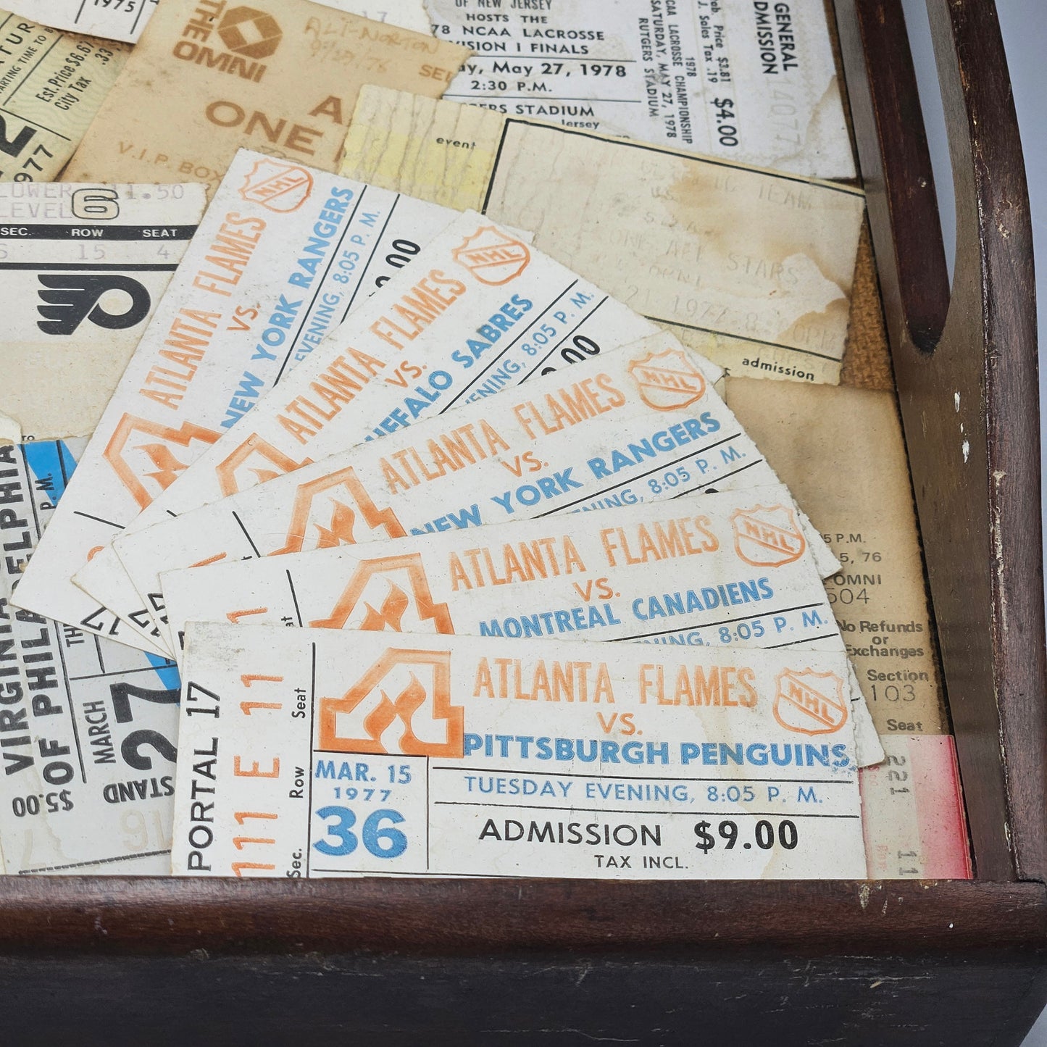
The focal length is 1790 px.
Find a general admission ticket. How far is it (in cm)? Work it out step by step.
Location: (512, 760)
Edges: (182, 750), (852, 771)
Size in the image = √((852 − 182)² + (771 − 750)²) = 670 px
Actual size ≈ 10.2 cm
Depth = focal length × actual size / size in the image = 1790 × 10.2 / 670 = 27.3 cm
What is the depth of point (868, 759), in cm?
28.3
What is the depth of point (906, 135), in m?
0.333
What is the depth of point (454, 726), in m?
0.275
